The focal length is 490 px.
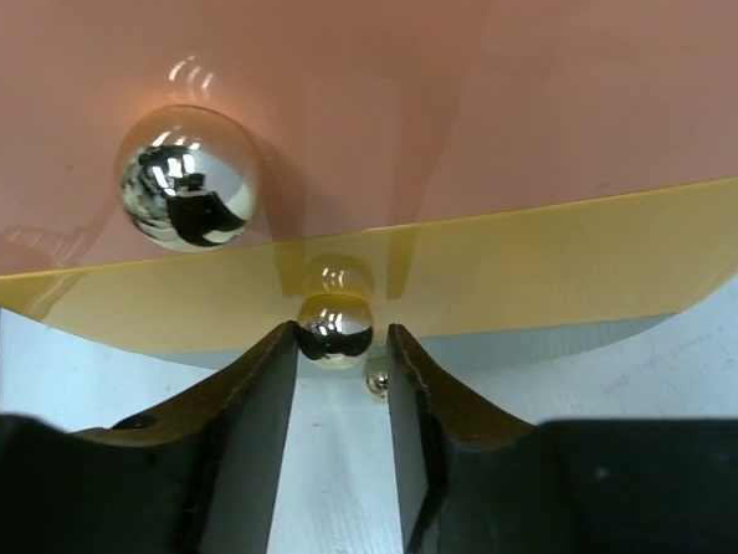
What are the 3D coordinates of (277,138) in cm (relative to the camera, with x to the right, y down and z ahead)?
(-1.6, -2.4, 8.4)

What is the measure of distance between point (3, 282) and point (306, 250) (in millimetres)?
94

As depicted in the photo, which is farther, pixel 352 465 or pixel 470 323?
pixel 352 465

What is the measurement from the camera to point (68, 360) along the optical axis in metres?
0.333

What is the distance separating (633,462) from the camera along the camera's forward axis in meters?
0.033

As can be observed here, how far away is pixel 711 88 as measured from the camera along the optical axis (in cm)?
7.4

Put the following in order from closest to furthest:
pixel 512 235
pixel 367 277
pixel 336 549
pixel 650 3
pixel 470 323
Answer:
1. pixel 650 3
2. pixel 512 235
3. pixel 367 277
4. pixel 470 323
5. pixel 336 549

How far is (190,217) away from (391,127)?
3.7 centimetres

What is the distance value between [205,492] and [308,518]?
8.46 inches

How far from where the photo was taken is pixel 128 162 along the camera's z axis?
74 mm

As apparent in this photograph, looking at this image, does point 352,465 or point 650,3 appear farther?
point 352,465

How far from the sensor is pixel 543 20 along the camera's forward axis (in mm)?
64

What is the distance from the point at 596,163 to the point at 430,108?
0.034m

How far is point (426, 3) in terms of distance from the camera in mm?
63

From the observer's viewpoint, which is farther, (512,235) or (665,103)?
(512,235)

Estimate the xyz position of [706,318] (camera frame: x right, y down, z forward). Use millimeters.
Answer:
(167, 21, 240)

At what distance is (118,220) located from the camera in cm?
10.8

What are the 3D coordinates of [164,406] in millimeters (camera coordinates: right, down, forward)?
(-36, 23, 85)

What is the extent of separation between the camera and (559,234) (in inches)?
4.46

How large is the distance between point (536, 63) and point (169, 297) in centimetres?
12.1

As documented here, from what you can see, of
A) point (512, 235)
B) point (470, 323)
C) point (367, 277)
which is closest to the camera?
point (512, 235)

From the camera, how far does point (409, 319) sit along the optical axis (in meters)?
0.166

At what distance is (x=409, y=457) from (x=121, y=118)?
75 mm
